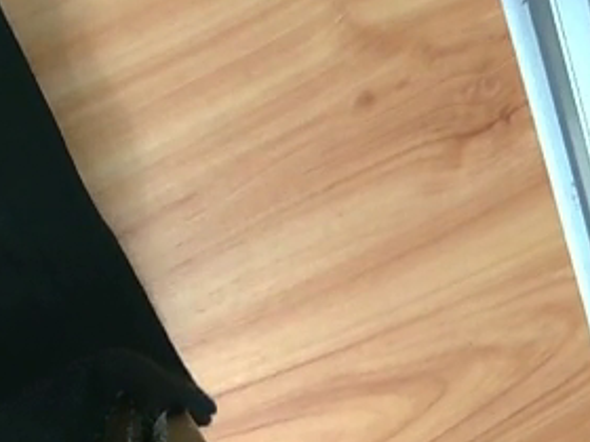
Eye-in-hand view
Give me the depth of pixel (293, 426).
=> It's roughly 19.0 cm from the lens.
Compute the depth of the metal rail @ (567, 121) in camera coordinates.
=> Depth: 21.7 cm.
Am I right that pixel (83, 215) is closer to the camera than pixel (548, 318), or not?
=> yes
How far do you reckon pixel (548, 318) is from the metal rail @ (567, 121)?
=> It comes to 4.9 cm.
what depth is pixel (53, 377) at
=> About 16.6 cm from the camera.
